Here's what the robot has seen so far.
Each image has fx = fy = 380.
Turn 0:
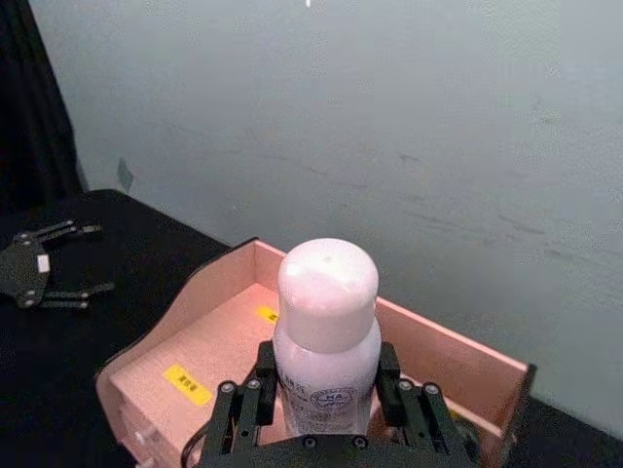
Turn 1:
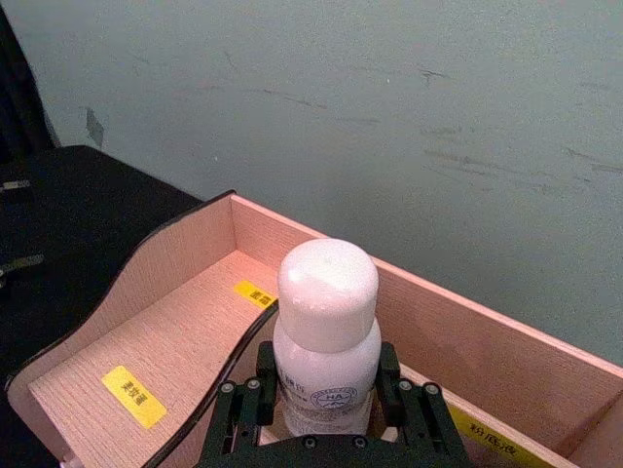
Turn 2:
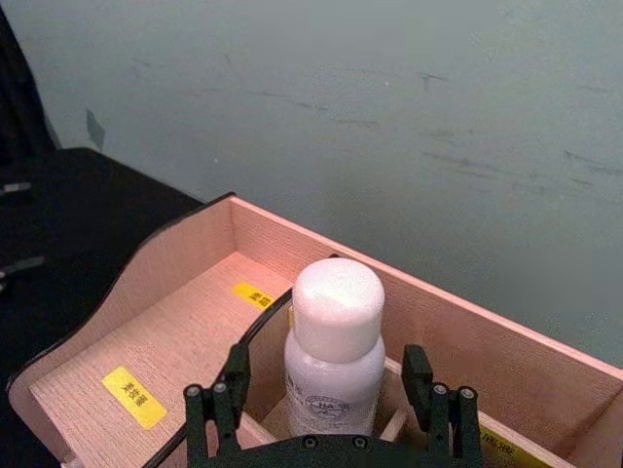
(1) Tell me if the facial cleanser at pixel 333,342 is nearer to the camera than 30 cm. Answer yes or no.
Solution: yes
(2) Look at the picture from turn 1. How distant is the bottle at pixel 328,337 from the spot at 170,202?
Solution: About 49.9 cm apart.
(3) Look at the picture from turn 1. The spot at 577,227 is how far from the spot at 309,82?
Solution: Estimated: 25.2 cm.
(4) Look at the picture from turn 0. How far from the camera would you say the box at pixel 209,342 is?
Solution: Approximately 35.0 cm.
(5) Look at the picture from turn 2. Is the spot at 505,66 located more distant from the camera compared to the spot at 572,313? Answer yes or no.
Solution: no
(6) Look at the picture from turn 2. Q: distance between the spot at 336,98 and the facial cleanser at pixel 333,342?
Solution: Best guess: 26.4 cm.
